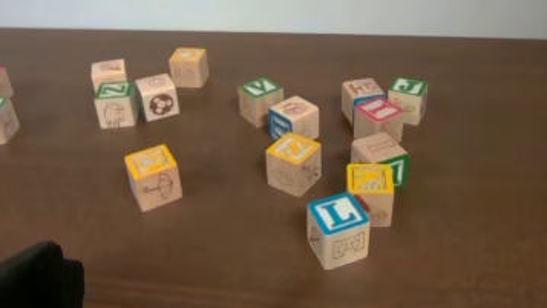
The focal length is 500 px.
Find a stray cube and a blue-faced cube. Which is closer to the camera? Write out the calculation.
Stray cube: at (339, 227), depth: about 29.6 cm
Blue-faced cube: at (294, 114), depth: about 40.1 cm
Compare the depths: 29.6 < 40.1
Closer: stray cube
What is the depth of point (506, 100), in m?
0.483
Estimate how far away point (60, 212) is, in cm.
35.2
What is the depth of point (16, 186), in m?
0.376
